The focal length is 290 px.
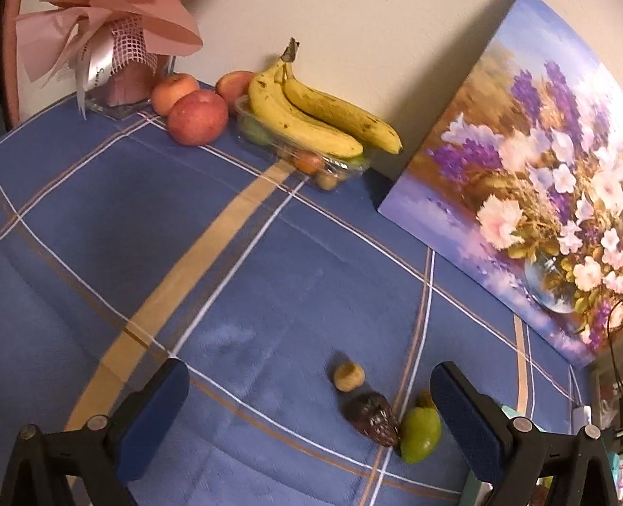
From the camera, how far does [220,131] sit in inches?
13.00

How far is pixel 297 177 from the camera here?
0.355 m

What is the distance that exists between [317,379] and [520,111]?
1.208 ft

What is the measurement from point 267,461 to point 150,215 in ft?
0.784

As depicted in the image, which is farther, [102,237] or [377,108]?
[377,108]

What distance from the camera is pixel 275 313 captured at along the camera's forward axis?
24.1 cm

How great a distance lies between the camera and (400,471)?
193mm

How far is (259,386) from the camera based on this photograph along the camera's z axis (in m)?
0.201

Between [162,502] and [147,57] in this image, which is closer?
[162,502]

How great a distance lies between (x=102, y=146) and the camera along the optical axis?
10.79 inches

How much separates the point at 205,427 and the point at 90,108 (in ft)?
1.473

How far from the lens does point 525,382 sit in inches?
11.91

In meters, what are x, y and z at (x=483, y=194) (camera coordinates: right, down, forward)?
(0.218, -0.078, 0.320)

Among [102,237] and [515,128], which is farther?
[515,128]

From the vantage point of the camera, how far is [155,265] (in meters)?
0.223

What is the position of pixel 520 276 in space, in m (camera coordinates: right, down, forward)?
(0.314, 0.029, 0.352)

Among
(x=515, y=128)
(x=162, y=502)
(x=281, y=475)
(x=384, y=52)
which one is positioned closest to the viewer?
(x=162, y=502)

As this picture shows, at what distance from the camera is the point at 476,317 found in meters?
0.337

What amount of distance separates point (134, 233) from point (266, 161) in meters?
0.189

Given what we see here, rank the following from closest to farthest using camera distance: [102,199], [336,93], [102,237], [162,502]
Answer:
[162,502], [102,237], [102,199], [336,93]

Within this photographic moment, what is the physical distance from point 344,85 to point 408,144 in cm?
12.6

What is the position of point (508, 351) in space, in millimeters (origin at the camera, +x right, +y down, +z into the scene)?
(281, 134, 325)

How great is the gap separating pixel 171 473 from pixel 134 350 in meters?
0.095
